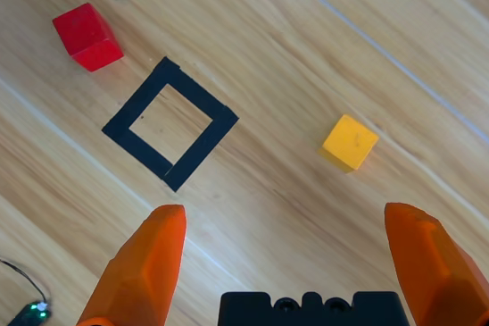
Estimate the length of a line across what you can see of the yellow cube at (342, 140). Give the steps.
True span: about 4.2 cm
Opposite edges: (330, 131), (366, 157)
Span in the image = sqrt((366 - 330)^2 + (157 - 131)^2) = 44 px
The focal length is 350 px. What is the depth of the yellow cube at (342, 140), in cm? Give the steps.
Distance from the camera = focal length * true span / span in the image = 350 * 4.2 / 44 = 33.4 cm
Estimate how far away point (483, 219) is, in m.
0.371
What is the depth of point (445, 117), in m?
0.373
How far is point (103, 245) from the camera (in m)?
0.362
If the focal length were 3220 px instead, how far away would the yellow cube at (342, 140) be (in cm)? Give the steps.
Distance from the camera = focal length * true span / span in the image = 3220 * 4.2 / 44 = 307.4 cm
